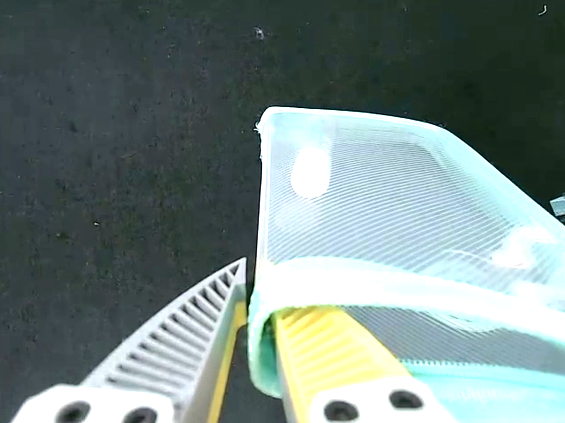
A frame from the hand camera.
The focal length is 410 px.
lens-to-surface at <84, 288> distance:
10.7 inches
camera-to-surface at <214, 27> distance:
11.3 inches
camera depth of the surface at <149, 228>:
10.8 inches
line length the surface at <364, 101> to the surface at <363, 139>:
1.5 inches
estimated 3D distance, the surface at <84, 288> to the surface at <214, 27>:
7.9 inches
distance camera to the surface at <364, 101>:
11.3 inches
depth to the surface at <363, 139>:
10.4 inches
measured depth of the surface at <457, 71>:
11.4 inches
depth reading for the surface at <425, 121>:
11.3 inches
